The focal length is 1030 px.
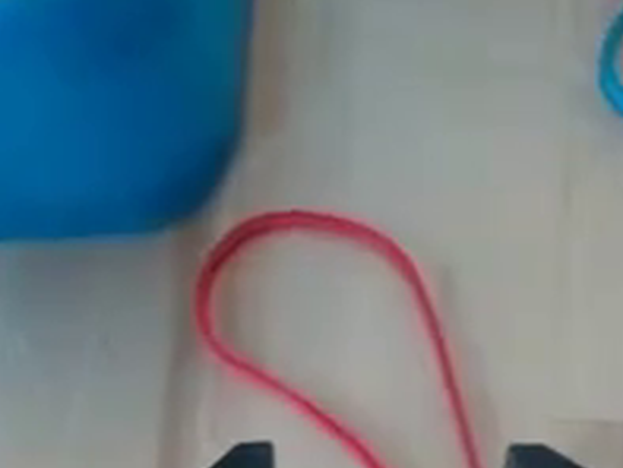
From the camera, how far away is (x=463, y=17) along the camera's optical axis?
6.91 inches

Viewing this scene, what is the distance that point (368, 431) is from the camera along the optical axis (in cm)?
14.7

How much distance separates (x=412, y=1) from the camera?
7.04 inches

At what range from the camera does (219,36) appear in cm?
14.9

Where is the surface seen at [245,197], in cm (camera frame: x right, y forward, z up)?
(-1.1, 16.8, 0.6)

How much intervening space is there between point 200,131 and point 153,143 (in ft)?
0.04

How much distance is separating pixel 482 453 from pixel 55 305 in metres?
0.07

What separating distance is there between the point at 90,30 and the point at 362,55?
2.86 inches

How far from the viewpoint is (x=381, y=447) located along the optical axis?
0.478ft

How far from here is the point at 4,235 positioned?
165 millimetres

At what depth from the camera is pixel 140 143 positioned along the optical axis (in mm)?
138

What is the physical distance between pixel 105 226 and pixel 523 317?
0.07 m

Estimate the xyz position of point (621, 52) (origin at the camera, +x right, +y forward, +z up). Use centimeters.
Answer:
(5.0, 16.7, 2.9)

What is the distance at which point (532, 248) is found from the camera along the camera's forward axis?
15.5 cm

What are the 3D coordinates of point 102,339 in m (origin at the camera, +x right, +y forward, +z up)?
(-0.033, 0.161, -0.017)

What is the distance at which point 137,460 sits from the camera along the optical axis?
0.15 metres
